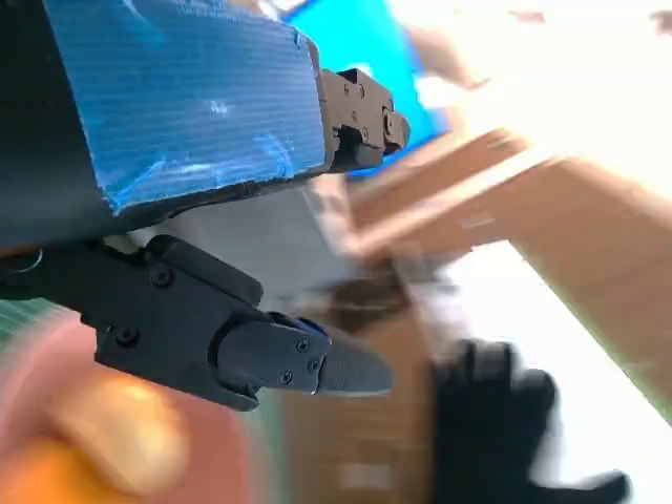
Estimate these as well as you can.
Depth reading at pixel (633, 272)? Use a full sentence. -> Seen from the camera, pixel (633, 272) lies at a depth of 247cm.
Is the gap between the camera and pixel (457, 57) smaller than 210cm? -> no
Depth to pixel (641, 313), please. Use a full sentence. -> Seen from the camera, pixel (641, 313) lies at a depth of 227cm.
How far is pixel (459, 230) from me, looking through this camera? Use a full sentence. -> The depth at pixel (459, 230) is 344cm.
how far is it pixel (457, 57) to pixel (105, 373)
Use a full sentence. -> In the real scene, pixel (457, 57) and pixel (105, 373) are separated by 521cm, point to point.
Out of pixel (237, 236) and pixel (105, 373), which one is the farther away? Use a full sentence. -> Checking pixel (237, 236) against pixel (105, 373), the farther from the camera turns out to be pixel (237, 236).
What is the direct line distance between pixel (237, 236) and pixel (459, 230)? Use a full sentence. -> The vector from pixel (237, 236) to pixel (459, 230) has a length of 265cm.
What's the distance from my viewpoint to pixel (570, 260)? Use a full sentence. -> The distance between the lens and pixel (570, 260) is 273cm.
